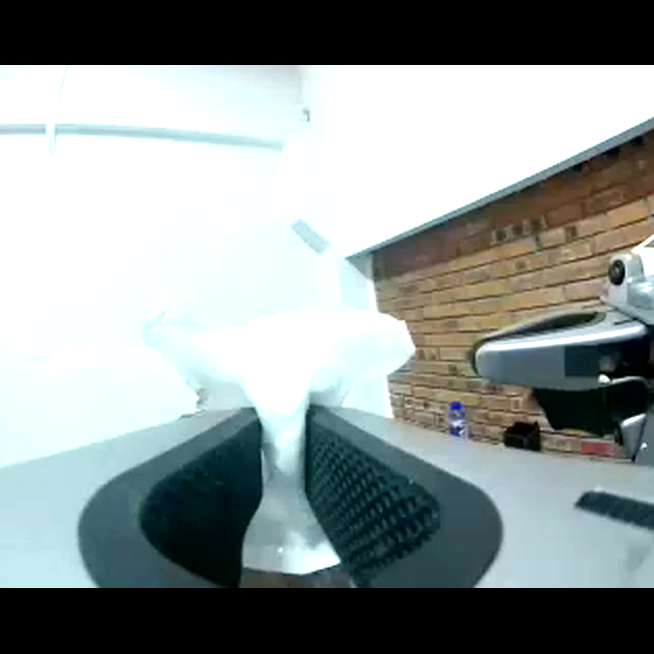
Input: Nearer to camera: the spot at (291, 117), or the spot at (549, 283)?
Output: spot at (549, 283)
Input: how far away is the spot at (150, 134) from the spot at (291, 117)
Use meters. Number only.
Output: 0.93
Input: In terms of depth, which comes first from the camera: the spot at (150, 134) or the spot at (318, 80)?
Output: spot at (150, 134)
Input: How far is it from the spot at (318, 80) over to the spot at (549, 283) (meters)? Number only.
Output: 1.81
